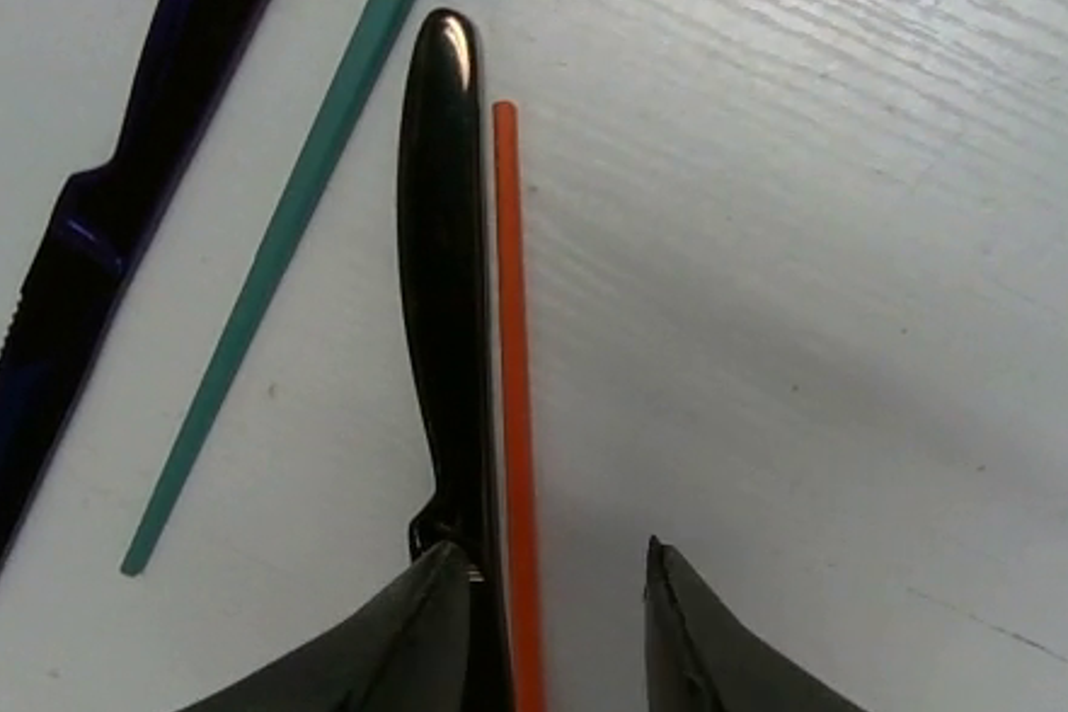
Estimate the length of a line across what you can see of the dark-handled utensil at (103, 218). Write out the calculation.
Physical size ~ 2.1 cm
Edges: (60, 198), (149, 241)
Size in the image = sqrt((149 - 60)**2 + (241 - 198)**2) = 99 px
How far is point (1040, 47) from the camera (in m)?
0.165
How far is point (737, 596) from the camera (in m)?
0.206
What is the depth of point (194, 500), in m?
0.216
